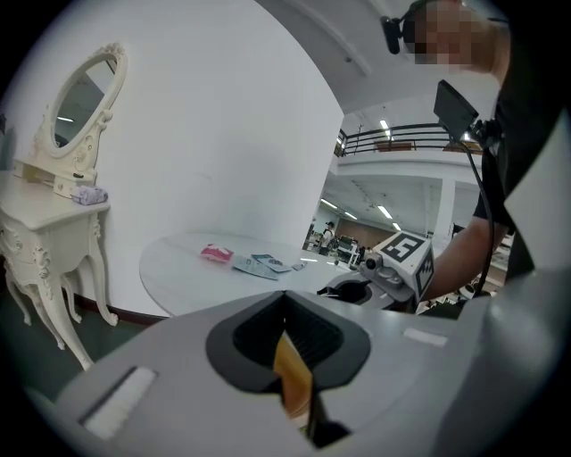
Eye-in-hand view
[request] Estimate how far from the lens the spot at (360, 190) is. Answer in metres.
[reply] 3.85 m
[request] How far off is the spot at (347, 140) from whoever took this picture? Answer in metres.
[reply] 3.22 m
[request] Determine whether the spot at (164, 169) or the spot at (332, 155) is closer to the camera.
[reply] the spot at (164, 169)
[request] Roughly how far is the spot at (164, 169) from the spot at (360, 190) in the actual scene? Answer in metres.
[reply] 4.59 m
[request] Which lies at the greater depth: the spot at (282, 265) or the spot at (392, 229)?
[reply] the spot at (392, 229)
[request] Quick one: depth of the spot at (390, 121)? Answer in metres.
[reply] 3.63 m
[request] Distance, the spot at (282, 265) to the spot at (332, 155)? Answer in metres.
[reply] 0.96 m
